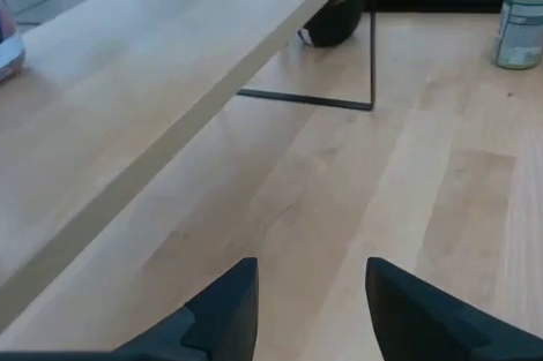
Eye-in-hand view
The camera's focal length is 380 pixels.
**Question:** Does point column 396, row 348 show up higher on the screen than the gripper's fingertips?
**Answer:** no

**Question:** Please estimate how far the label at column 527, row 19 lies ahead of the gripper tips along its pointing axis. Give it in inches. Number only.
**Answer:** 11.5

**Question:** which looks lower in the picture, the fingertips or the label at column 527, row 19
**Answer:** the fingertips

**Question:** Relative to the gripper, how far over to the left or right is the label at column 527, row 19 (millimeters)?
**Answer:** 221 right

